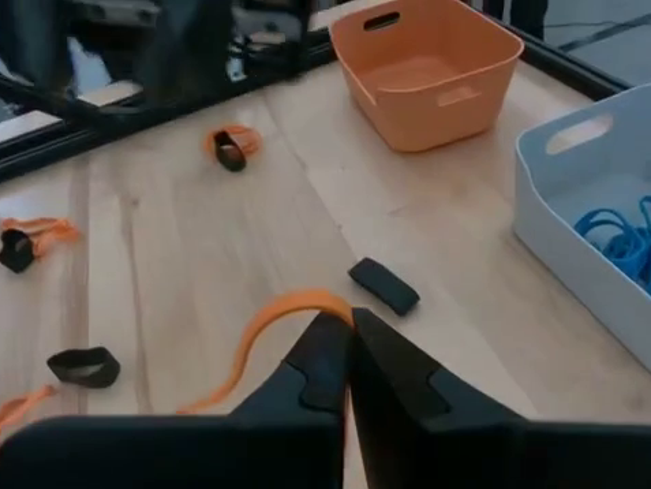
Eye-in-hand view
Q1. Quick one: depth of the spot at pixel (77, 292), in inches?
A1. It's roughly 15.8 in from the lens.

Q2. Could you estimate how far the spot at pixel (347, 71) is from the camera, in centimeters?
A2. The depth is 49.5 cm.

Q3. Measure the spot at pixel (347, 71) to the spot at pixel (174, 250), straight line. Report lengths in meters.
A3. My estimate is 0.271 m.

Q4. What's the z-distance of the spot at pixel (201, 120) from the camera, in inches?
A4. Roughly 22.7 in from the viewpoint.

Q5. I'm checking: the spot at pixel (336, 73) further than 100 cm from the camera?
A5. nope

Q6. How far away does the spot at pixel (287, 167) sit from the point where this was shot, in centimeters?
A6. It's 47.6 cm away.

